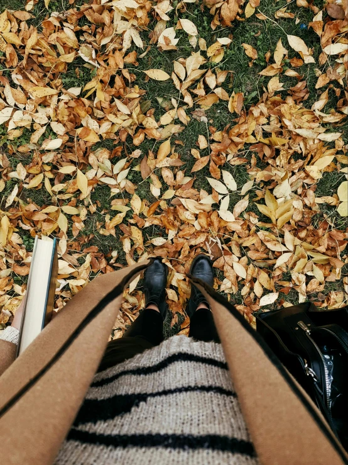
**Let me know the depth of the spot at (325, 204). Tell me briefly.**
Its depth is about 5.4 ft.

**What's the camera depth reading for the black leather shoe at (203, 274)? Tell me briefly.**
It's about 5.2 ft away.

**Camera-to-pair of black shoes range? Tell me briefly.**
I'd say 5.3 ft.

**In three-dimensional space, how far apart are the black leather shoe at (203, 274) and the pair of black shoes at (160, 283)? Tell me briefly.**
Roughly 0.6 ft.

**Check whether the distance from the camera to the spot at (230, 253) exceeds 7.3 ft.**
Nope

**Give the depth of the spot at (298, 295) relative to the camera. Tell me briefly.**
It's roughly 5.4 ft from the lens.

